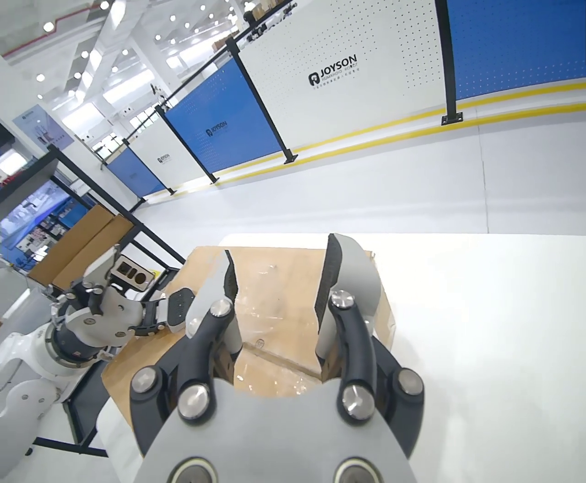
**The spot at pixel (460, 46) and the spot at pixel (106, 431): distance (cm)? Number only.**
239.9

**Can you see the box?**
yes

**Determine whether the spot at pixel (84, 320) is positioned farther from the camera than the spot at pixel (272, 158).**
no

